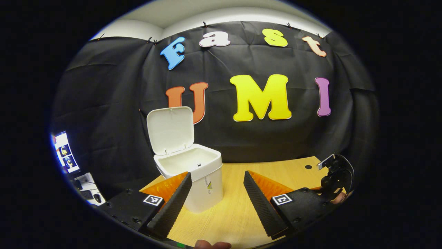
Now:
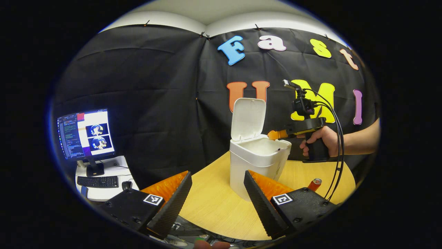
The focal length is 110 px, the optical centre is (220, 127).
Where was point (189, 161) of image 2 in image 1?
[145, 173]
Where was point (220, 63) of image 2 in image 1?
[161, 69]
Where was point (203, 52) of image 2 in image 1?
[147, 58]
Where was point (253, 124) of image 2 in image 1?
[178, 135]
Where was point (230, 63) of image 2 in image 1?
[169, 67]
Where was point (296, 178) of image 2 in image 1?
hidden
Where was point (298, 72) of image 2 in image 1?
[241, 66]
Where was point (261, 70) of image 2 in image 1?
[200, 70]
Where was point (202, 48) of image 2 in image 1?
[147, 55]
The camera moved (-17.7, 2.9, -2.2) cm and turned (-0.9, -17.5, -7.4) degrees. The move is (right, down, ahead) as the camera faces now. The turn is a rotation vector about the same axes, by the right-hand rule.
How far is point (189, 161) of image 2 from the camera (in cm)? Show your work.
Same point in image 1: (145, 173)
Lens distortion: too large to triangulate
Depth by eye: about 90.5 cm
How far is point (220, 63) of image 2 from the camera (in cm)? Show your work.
Same point in image 1: (161, 69)
Lens distortion: too large to triangulate
Depth by eye: about 78.0 cm
